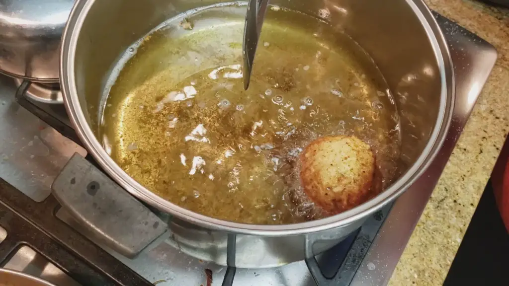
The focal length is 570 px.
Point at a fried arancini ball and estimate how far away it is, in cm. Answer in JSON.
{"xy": [337, 172], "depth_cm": 46.4}
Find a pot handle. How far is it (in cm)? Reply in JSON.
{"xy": [105, 208], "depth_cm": 40.1}
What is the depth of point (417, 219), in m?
0.50
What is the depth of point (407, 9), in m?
0.49
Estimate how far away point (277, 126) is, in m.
0.54
